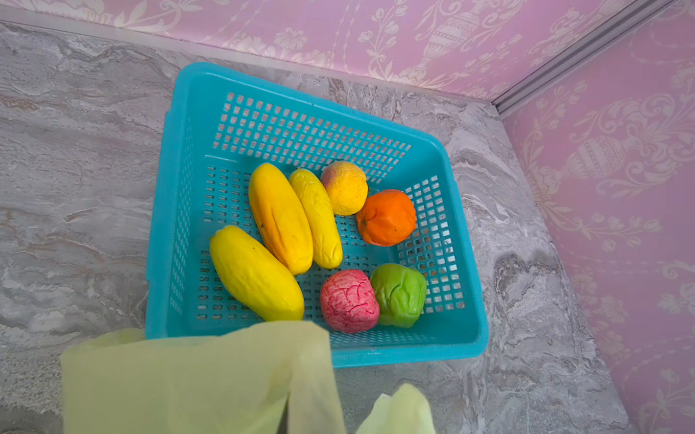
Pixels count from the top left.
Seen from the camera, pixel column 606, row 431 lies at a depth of 63.2cm.
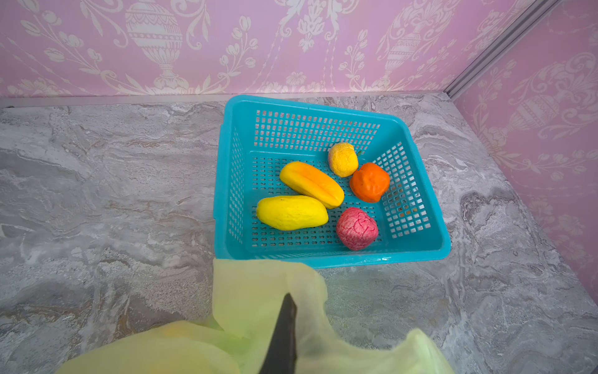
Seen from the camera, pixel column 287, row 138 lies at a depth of 42.3cm.
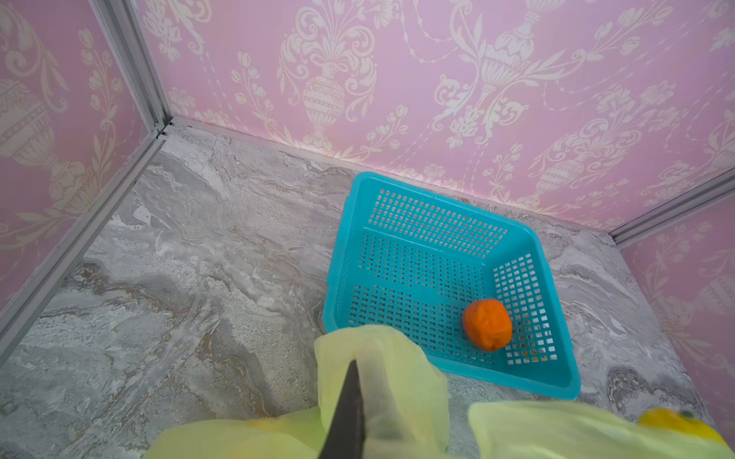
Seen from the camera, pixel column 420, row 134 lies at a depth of 54.1cm.
